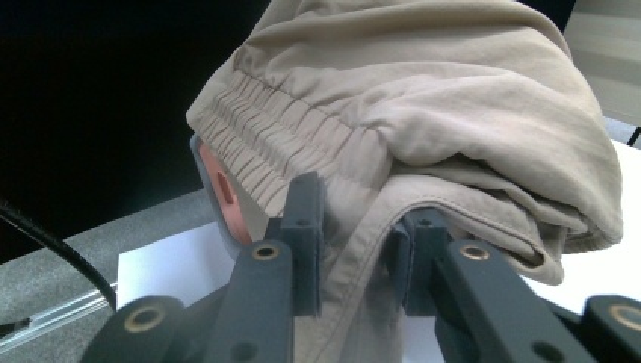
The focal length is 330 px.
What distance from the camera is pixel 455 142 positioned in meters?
0.091

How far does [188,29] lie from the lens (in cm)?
85.4

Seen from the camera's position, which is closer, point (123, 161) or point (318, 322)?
point (318, 322)

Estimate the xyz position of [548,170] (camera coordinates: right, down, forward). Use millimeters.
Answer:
(62, -3, 89)

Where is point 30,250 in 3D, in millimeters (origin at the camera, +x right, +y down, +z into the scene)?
(-955, 229, 1078)

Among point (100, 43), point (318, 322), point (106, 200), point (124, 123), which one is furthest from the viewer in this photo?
point (106, 200)

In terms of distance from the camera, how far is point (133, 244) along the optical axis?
128.1 centimetres

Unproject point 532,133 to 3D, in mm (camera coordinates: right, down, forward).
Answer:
(61, -14, 94)

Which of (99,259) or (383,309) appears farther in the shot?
(99,259)

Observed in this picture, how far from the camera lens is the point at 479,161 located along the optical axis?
94mm

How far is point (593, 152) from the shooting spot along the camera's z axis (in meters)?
0.096

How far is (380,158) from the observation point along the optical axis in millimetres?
95

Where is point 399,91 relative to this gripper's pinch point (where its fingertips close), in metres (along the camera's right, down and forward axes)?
(0.020, -0.039, 0.006)

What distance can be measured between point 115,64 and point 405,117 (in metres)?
0.969

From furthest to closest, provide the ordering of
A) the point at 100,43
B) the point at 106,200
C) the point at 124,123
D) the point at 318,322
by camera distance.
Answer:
1. the point at 106,200
2. the point at 124,123
3. the point at 100,43
4. the point at 318,322

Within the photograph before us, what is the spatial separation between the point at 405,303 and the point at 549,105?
7.4 cm

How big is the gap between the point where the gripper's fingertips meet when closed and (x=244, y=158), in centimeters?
8.6

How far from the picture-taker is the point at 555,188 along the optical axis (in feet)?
0.296

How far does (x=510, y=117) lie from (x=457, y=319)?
0.066 m

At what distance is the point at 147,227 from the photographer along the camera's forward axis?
1.351m

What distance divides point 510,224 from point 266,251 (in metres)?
0.067

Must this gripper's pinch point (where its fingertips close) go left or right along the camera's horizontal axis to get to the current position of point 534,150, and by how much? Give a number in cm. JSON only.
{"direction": "right", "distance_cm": 5.0}

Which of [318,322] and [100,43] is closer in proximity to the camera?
[318,322]

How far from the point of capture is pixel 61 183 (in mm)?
988

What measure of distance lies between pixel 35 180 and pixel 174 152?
387 millimetres

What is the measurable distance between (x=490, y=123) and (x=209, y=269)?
265mm

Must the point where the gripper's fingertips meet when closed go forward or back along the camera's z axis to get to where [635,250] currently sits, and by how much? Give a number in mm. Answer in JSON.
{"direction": "forward", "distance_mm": 157}
